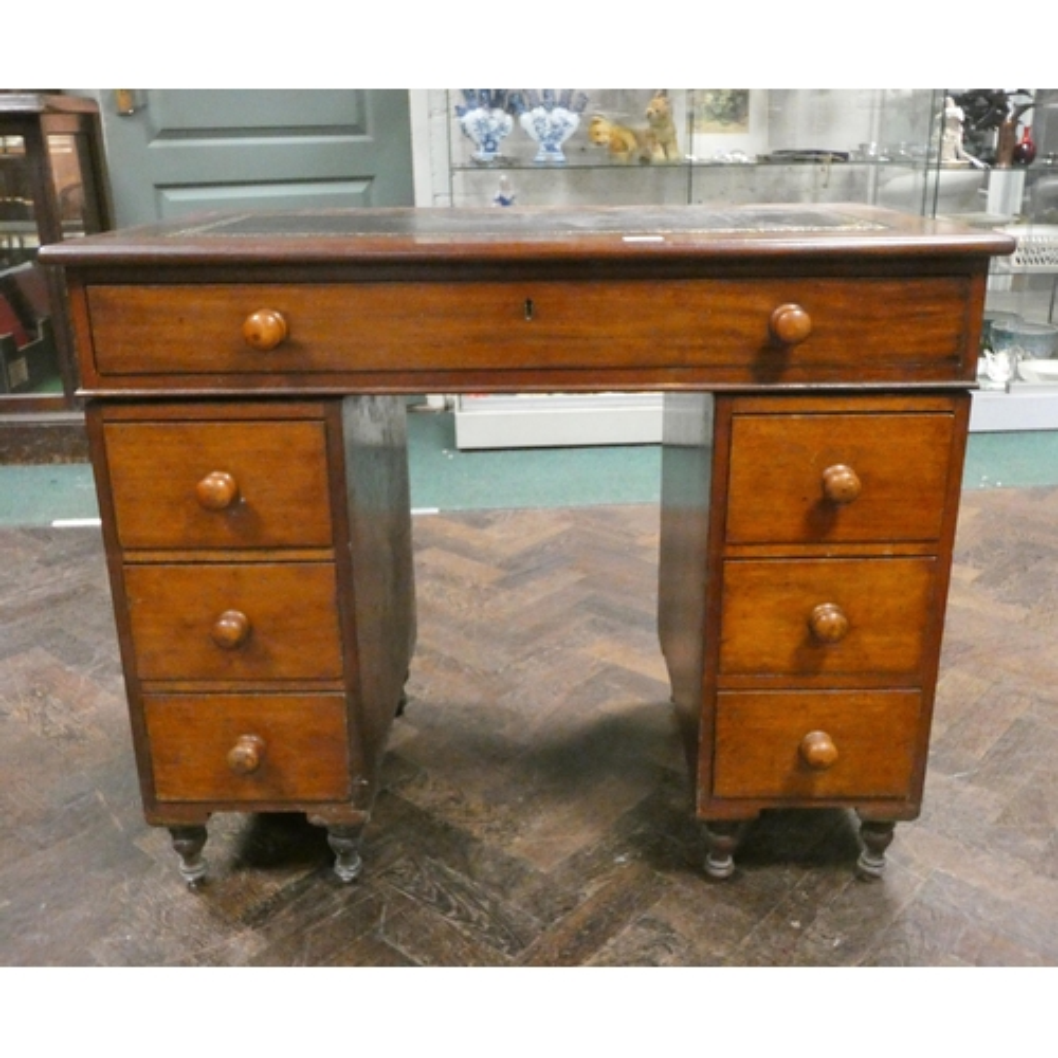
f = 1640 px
> Is the desk long drawer at <538, 329> less than 3 m from the camera?
yep
> Could you estimate how far the point at <993, 731> is from the camera? No need to be exact.
approximately 2.2 m
> Find the depth of the mahogany writing desk. No need to be exact.
approximately 1.8 m
> Where along the depth axis is the point at <551, 316>, counting from the camera? No need to be exact.
approximately 1.8 m
> For this image, determine the depth of the point at <750, 699>. No need to be exact.
approximately 1.9 m
> The point at <206, 792> to the point at <551, 316>, how far? No need to be exact.
approximately 0.7 m
